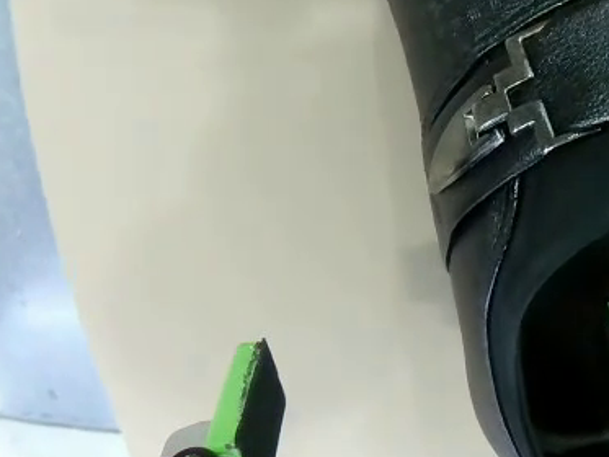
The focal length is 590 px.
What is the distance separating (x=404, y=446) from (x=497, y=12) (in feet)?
0.62

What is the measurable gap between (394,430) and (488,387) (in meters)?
0.12

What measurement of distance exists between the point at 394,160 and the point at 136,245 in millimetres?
93

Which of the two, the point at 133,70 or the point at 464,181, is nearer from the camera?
the point at 464,181

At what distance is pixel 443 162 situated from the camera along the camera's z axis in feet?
0.39

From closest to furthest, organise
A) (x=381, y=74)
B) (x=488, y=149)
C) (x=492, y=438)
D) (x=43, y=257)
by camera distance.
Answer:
(x=488, y=149), (x=492, y=438), (x=381, y=74), (x=43, y=257)

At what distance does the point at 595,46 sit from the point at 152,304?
17.4 centimetres

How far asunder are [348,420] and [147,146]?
0.432 feet

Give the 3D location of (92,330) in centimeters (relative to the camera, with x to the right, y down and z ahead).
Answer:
(-8.4, 4.1, 22.2)

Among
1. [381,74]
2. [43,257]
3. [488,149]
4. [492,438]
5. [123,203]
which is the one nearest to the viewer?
[488,149]

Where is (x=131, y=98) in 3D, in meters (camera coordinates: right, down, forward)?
(-0.055, -0.040, 0.179)

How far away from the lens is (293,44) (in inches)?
6.61

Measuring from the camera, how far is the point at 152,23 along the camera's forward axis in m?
0.17

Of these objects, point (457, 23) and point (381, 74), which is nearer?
point (457, 23)

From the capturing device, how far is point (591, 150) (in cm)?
8.6

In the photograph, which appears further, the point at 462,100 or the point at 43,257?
the point at 43,257

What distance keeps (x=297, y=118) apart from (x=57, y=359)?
1511 mm

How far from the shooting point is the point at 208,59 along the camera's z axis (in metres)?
0.17

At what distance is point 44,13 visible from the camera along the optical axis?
168 millimetres

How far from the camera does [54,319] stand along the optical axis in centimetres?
141.3

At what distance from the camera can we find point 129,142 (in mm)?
186

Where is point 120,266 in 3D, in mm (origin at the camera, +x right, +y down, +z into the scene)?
(-66, 14, 207)

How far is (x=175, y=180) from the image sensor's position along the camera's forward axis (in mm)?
190
